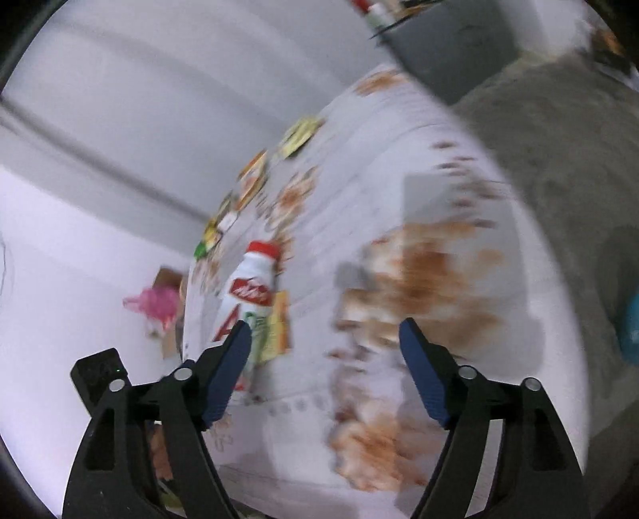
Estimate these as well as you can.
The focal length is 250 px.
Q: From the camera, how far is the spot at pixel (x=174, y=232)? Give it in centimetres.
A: 116.7 centimetres
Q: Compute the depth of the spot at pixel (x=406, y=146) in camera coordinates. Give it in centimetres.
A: 22.0 centimetres
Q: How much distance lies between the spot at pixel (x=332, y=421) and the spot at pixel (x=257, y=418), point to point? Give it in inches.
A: 4.8 inches
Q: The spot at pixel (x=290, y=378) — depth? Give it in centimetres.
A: 23.4 centimetres
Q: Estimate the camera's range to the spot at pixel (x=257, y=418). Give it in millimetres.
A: 250 millimetres
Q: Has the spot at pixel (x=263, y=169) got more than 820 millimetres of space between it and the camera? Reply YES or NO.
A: NO
